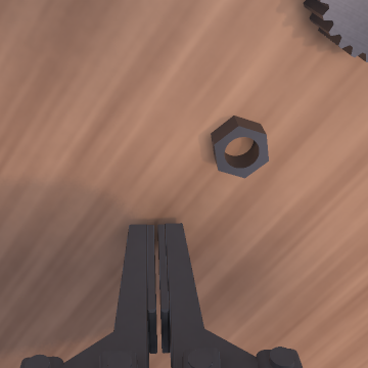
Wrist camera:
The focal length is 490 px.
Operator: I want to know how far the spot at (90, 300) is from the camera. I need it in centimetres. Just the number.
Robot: 15.1
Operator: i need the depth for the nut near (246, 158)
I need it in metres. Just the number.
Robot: 0.126
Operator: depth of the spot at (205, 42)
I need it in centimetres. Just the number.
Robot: 11.3
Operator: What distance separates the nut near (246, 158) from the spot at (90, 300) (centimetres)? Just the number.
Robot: 6.7
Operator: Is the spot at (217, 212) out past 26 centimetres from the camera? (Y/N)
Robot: N
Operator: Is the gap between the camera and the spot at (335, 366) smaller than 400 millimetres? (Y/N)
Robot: Y
